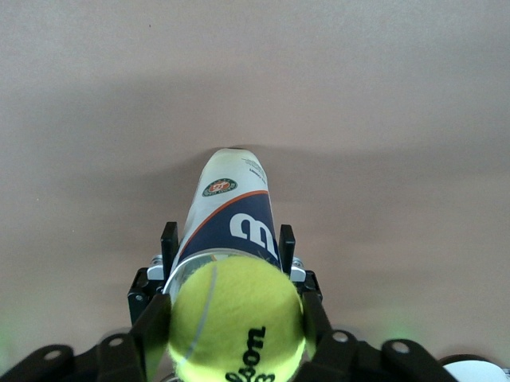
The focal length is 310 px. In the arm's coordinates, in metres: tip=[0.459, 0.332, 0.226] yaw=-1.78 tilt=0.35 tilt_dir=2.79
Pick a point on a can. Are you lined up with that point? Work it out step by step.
Can: at (231, 206)
Spot straight below the gripper: (255, 159)
Offset right in the image: about -0.008 m
Offset up in the image: about 0.025 m (as if seen from straight overhead; perspective puts the point's pixel below the landing spot)
Image right, in the arm's axes = (cos(yaw), sin(yaw)) = (cos(-1.78), sin(-1.78)) = (-0.208, -0.978)
Image up, in the arm's axes = (-sin(yaw), cos(yaw)) = (0.978, -0.208)
Move = offset right * image right + offset up * image up = -0.008 * (-0.208, -0.978) + 0.025 * (0.978, -0.208) = (0.026, 0.003) m
Target = tip + move = (0.459, 0.332) + (0.026, 0.003) = (0.485, 0.335) m
Length of the move = sqrt(0.026^2 + 0.003^2) = 0.026 m
Lined up (within 0.02 m)? 0.026 >= 0.02, so no
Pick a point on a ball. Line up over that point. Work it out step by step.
Ball: at (238, 318)
Spot straight below the gripper: (255, 159)
Offset right in the image: about 0.005 m (as if seen from straight overhead; perspective puts the point's pixel left of the landing spot)
Offset up in the image: about 0.024 m (as if seen from straight overhead; perspective puts the point's pixel below the landing spot)
Image right, in the arm's axes = (cos(yaw), sin(yaw)) = (cos(-1.78), sin(-1.78)) = (-0.208, -0.978)
Image up, in the arm's axes = (-sin(yaw), cos(yaw)) = (0.978, -0.208)
Move = offset right * image right + offset up * image up = 0.005 * (-0.208, -0.978) + 0.024 * (0.978, -0.208) = (0.022, -0.010) m
Target = tip + move = (0.459, 0.332) + (0.022, -0.010) = (0.481, 0.322) m
Length of the move = sqrt(0.022^2 + (-0.010)^2) = 0.024 m
Lined up to begin with (within 0.02 m)? 0.024 >= 0.02, so no
